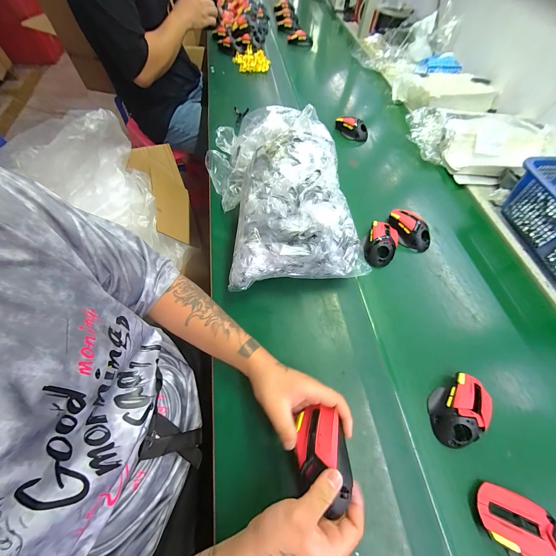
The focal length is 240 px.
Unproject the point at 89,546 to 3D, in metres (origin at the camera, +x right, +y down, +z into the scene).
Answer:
(-0.211, 0.301, 0.266)

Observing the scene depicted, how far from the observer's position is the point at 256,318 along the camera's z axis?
1.508 ft

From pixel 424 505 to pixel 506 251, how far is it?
589 mm

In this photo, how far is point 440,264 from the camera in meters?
0.53

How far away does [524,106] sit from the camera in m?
0.73

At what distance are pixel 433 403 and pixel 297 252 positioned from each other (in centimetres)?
33.4

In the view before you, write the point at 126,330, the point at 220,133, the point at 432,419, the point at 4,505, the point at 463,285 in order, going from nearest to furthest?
the point at 4,505 → the point at 126,330 → the point at 432,419 → the point at 463,285 → the point at 220,133

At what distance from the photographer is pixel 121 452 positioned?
0.28 meters

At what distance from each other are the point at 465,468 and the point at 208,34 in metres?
1.54

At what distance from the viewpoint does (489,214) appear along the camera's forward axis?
0.60 m

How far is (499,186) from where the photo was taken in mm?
620

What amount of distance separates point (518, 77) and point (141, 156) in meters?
1.29

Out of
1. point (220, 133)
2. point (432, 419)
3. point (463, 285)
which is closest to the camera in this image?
point (432, 419)

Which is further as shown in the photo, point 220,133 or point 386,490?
point 220,133

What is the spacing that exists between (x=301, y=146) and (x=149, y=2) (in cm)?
72.0

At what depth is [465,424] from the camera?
1.152ft

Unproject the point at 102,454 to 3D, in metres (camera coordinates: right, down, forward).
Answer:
(-0.195, 0.195, 0.263)

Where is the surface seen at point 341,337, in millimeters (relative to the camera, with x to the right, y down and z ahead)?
(116, 110, 437)

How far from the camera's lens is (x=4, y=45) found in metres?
1.64

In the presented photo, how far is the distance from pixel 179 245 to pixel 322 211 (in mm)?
595

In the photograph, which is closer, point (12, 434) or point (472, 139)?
point (12, 434)

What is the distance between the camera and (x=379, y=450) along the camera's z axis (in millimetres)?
354

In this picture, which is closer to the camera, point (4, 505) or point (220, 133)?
point (4, 505)
